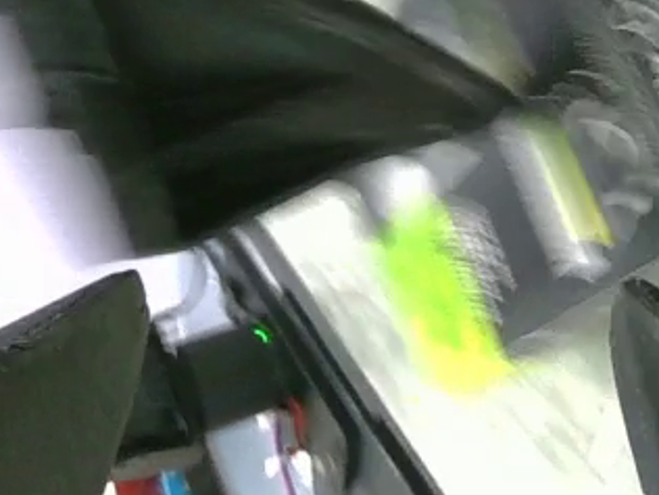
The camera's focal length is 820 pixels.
Give the 3D distance separating pixel <451, 437> and pixel <422, 462>. A rough figure will do.
Answer: ~2 inches
Say how far pixel <480, 260> is from pixel <491, 105>. A rough figure will do.
Answer: They're about 2 inches apart.
please estimate depth for pixel <451, 437>
A rough figure will do.
Answer: Roughly 14 inches.
Estimate the camera's range to pixel <63, 134>. A rough figure will do.
Answer: It's 6 inches away.
